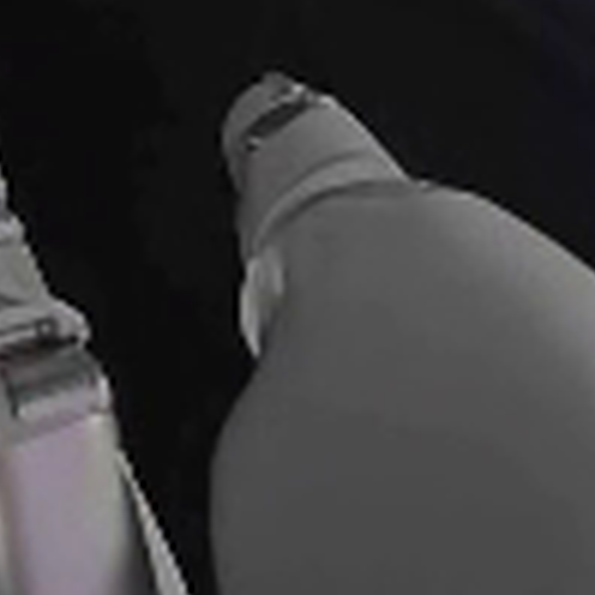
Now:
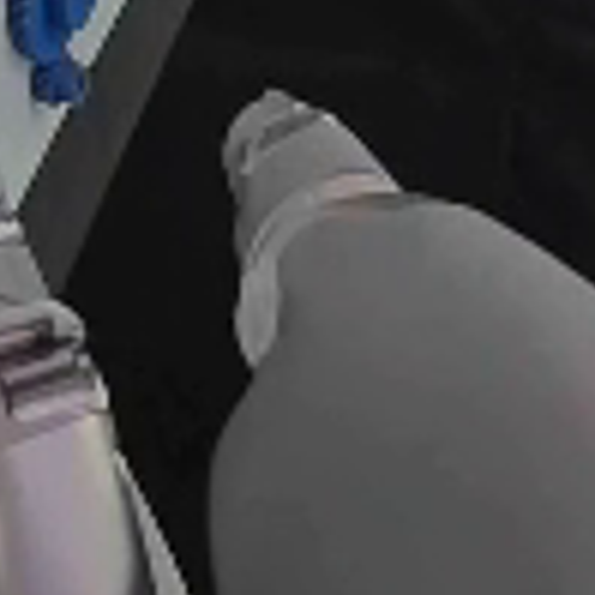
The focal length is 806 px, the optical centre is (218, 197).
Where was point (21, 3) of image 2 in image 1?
out of view
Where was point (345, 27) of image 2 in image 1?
out of view
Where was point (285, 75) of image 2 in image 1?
out of view
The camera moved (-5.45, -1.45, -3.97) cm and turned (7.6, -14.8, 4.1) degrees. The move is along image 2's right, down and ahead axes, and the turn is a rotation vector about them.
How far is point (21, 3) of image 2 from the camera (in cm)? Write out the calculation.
Same point in image 1: out of view, so can't triangulate
Depth by eye ≈ 29.4 cm
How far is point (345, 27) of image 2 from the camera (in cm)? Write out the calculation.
Same point in image 1: out of view, so can't triangulate
Depth by eye ≈ 106.1 cm
